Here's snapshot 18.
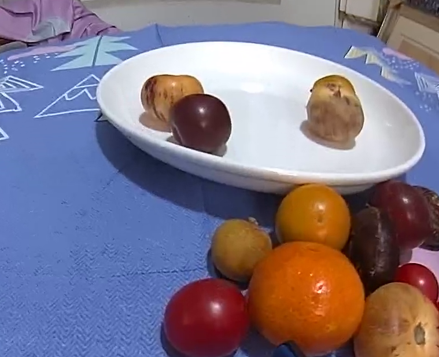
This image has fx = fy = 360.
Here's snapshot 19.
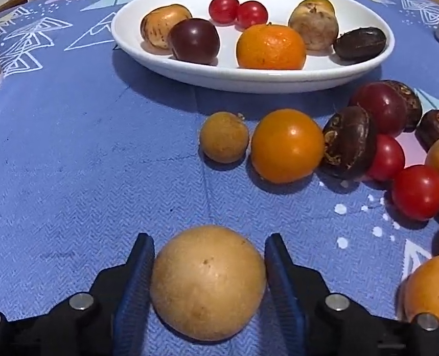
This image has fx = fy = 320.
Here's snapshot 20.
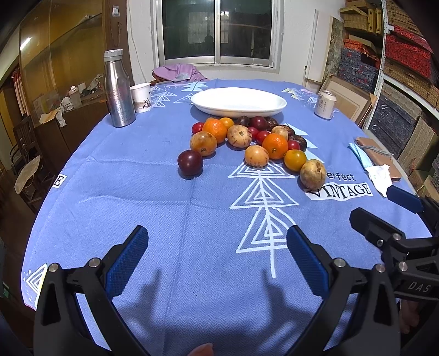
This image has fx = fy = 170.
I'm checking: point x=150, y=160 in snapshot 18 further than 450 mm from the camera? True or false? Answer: False.
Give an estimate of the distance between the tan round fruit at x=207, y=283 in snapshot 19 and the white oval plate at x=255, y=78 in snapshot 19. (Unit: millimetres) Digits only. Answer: 121
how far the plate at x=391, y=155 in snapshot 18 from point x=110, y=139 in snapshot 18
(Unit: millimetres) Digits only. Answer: 210
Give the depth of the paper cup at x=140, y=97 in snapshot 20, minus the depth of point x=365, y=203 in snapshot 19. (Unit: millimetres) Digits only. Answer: 256
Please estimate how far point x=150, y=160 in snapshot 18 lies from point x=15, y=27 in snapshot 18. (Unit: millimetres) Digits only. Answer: 944
